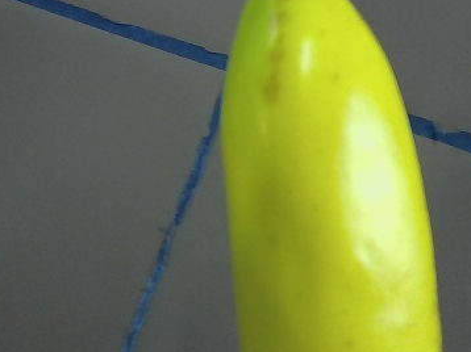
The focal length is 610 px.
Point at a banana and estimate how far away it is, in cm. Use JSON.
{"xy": [336, 276], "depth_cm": 10.4}
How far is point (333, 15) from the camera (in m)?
0.118
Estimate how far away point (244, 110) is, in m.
0.114
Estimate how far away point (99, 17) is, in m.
0.419
